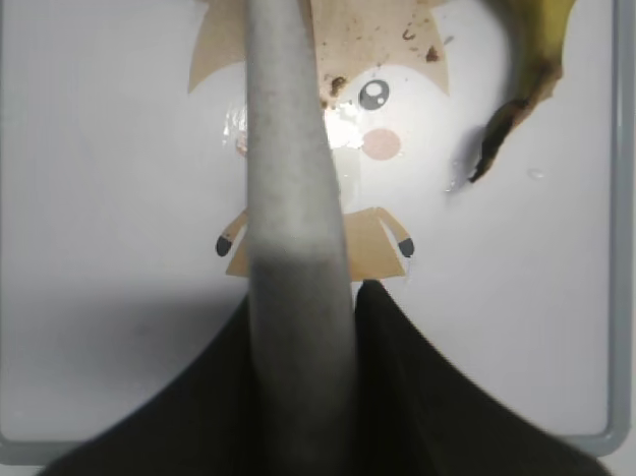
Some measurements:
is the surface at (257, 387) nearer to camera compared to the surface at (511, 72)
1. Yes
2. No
1. Yes

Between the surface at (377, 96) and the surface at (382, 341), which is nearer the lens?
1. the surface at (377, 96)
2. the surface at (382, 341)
2. the surface at (382, 341)

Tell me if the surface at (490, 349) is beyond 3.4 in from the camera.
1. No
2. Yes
2. Yes

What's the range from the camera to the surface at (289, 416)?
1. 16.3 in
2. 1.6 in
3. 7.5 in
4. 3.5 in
4. 3.5 in

